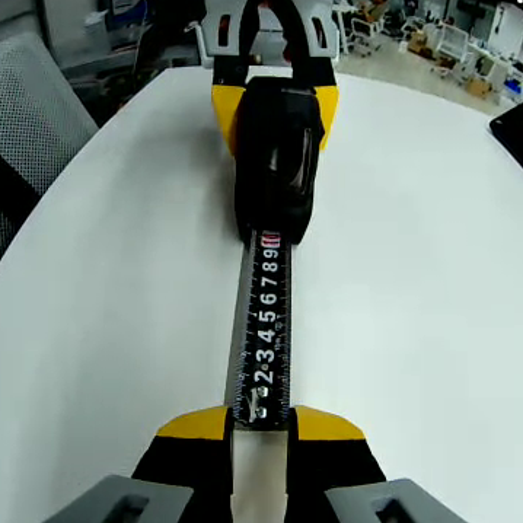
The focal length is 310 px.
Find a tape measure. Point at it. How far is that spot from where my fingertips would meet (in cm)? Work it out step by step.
Where the fingertips would meet: pixel (271, 395), depth ≈ 12.5 cm
Tape measure: pixel (262, 386), depth ≈ 12.0 cm
Ahead = object depth - fingertip depth = 12.0 - 12.5 = -0.5 cm
Right of the fingertips ≈ -0.4 cm
Down from the fingertips ≈ -0.7 cm
Total distance = √(ahead² + right² + down²) = √((-0.5)² + (-0.4)² + (-0.7)²) = 0.9 cm
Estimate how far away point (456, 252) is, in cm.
19.4
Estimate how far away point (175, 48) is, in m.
0.84
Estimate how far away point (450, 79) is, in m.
2.93
